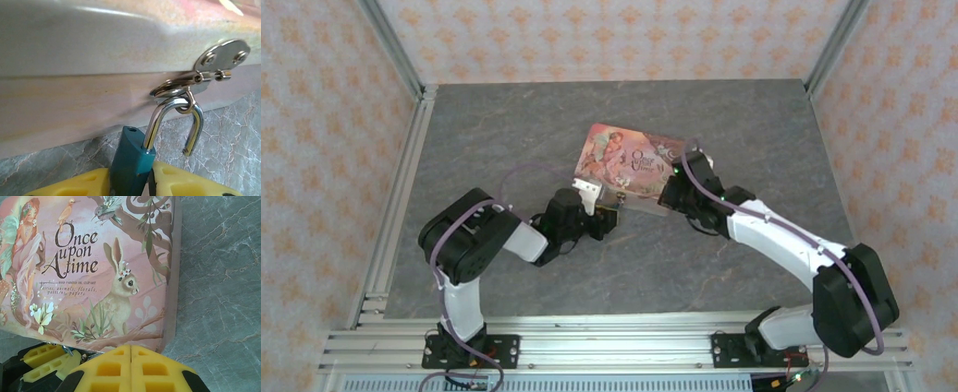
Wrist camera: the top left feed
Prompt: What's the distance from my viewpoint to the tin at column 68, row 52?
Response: 41 millimeters

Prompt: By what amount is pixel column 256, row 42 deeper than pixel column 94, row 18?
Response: 27 millimeters

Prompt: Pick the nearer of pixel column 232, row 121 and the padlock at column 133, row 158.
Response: the padlock at column 133, row 158

